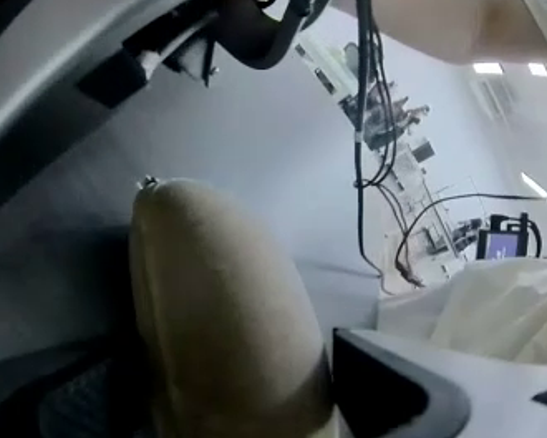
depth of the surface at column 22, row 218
In camera coordinates, the surface at column 22, row 218 has a depth of 72 mm.
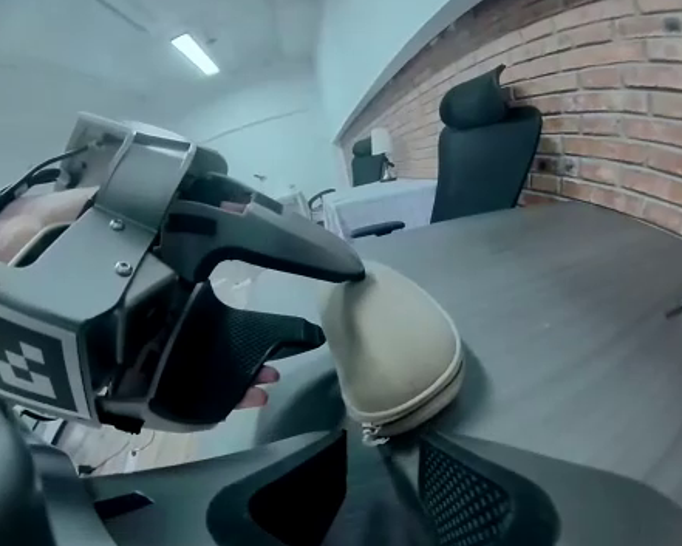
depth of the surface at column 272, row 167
In camera coordinates, the surface at column 272, row 167 has a depth of 3664 mm.
